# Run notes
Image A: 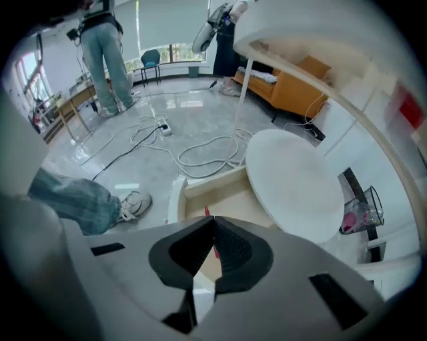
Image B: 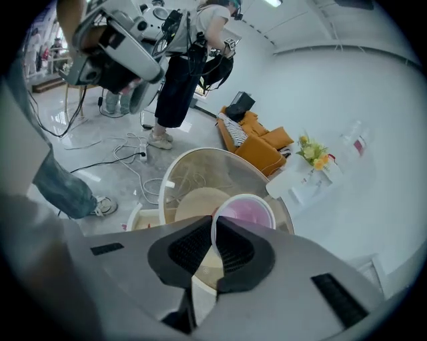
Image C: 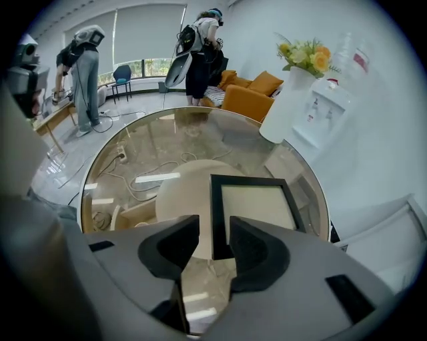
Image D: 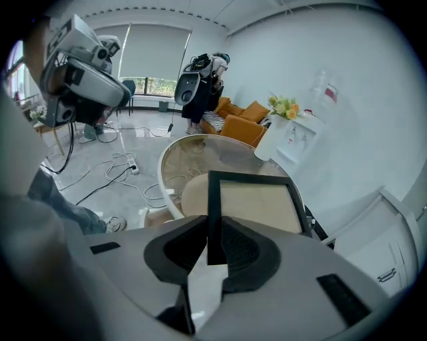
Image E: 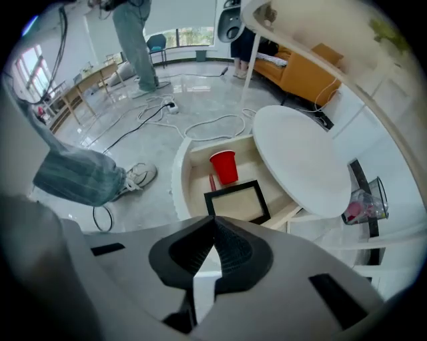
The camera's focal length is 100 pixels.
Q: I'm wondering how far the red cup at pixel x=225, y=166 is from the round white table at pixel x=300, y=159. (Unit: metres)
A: 0.204 metres
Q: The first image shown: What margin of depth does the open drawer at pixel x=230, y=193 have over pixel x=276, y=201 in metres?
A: 0.111 metres
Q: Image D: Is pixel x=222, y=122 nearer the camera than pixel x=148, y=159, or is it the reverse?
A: Pixel x=148, y=159
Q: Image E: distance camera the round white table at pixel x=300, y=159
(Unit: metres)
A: 0.224 metres
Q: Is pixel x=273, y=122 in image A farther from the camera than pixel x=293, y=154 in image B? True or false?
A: False
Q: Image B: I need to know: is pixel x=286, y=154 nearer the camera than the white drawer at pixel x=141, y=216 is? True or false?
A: False
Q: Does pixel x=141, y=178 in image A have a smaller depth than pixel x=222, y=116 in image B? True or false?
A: True
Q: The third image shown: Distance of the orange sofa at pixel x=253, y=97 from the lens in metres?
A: 0.749 metres
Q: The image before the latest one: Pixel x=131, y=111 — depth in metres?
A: 2.047 metres
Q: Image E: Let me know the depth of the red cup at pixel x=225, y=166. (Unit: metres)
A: 0.264 metres
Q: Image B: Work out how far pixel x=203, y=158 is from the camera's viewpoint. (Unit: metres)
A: 0.480 metres
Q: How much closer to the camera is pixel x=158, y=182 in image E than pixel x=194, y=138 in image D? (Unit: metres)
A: 0.137 metres
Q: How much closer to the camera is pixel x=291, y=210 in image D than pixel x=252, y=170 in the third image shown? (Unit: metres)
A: 0.347 metres
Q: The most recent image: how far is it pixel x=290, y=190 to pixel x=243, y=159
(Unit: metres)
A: 0.178 metres
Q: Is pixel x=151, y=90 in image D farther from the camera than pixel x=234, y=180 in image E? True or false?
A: True
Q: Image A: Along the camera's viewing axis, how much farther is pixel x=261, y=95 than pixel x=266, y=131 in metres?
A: 0.460 metres
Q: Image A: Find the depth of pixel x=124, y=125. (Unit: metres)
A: 0.677 metres
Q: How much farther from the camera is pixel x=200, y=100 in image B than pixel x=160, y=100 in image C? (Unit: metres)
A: 0.987 metres
